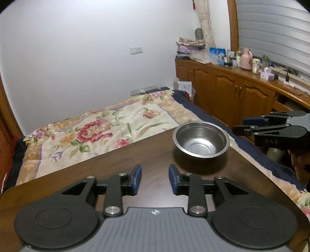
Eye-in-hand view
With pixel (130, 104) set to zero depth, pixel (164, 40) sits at 56 cm.
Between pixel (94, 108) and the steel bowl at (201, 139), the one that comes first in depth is the steel bowl at (201, 139).
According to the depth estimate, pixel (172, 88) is 215 cm from the camera.
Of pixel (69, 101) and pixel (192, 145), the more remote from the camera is pixel (69, 101).
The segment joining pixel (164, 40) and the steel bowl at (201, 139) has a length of 196 cm.
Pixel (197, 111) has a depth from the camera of 104 cm.
